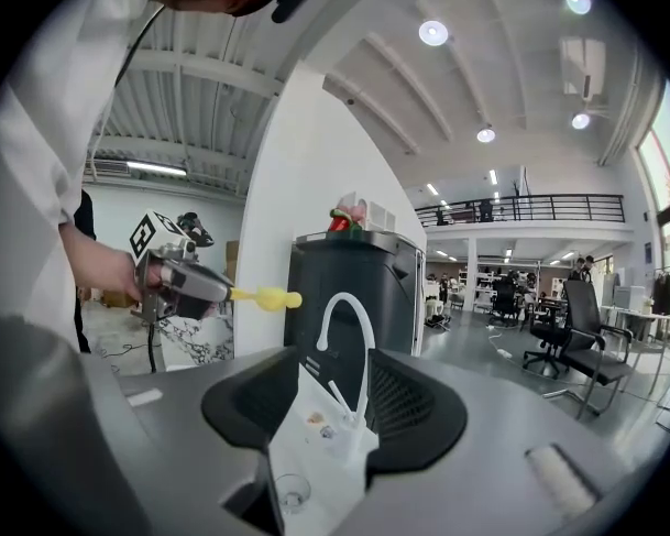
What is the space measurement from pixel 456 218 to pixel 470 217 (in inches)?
18.45

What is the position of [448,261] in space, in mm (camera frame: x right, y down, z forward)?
(3949, -227, 5141)

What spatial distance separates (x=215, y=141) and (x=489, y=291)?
6744 mm

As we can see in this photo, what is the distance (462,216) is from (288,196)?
577.4 centimetres

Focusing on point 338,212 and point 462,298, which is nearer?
point 338,212

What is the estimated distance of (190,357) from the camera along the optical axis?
760 mm

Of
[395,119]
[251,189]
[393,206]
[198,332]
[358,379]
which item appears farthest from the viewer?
[395,119]

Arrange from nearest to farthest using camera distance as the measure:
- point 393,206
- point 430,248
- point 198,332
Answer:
1. point 198,332
2. point 393,206
3. point 430,248

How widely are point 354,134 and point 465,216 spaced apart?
4448 mm

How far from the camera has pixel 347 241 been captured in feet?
1.926

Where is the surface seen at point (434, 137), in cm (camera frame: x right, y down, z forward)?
(330.3, -436.9, 418.7)

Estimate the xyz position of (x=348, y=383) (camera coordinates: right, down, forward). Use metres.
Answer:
(0.050, 0.443, 0.561)

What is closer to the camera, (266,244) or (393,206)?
(266,244)

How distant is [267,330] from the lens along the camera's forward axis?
0.772 meters

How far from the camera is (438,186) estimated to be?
4.817m

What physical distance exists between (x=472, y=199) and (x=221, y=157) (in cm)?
649.3

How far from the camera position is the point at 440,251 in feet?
17.342

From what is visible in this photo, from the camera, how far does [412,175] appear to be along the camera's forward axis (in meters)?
5.079

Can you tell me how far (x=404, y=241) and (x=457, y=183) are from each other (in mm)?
5799

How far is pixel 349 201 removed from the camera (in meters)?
2.009

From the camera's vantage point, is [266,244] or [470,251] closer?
[266,244]

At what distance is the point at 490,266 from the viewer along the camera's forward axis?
12.556 feet

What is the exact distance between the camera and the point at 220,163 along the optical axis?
219.3 centimetres
